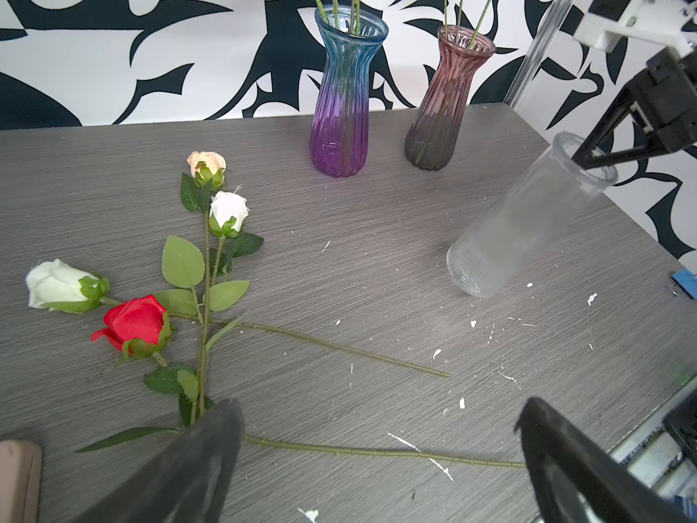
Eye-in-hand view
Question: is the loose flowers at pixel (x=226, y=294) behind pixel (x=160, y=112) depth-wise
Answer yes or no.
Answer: no

